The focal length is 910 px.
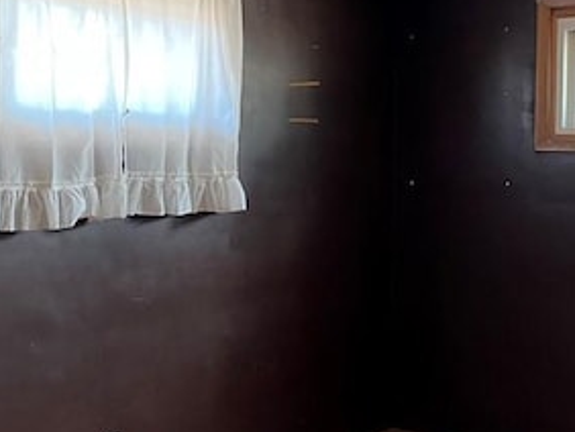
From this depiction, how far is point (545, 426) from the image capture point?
13.1 feet

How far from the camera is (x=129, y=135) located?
3222 mm

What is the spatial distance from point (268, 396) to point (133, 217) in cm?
105

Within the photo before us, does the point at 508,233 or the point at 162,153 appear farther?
the point at 508,233

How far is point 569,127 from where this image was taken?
12.8 ft

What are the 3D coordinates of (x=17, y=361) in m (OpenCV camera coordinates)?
(-0.84, 0.46, 3.04)

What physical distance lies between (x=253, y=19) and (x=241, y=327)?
4.09 feet

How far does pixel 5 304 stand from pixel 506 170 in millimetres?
2198

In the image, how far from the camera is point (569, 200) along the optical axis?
3.86m

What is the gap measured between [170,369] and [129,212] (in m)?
0.64

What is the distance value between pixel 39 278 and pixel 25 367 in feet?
0.94

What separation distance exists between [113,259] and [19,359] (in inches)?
18.0

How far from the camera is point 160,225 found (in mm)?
3427

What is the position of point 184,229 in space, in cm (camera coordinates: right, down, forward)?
(-38, 5, 352)

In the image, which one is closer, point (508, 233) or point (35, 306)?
point (35, 306)

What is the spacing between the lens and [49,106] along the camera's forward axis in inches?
117

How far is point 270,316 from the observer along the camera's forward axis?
3.89m

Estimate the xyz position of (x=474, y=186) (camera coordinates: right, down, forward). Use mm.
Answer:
(867, -137, 4180)

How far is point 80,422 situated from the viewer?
3225mm

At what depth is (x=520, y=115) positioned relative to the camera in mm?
3990
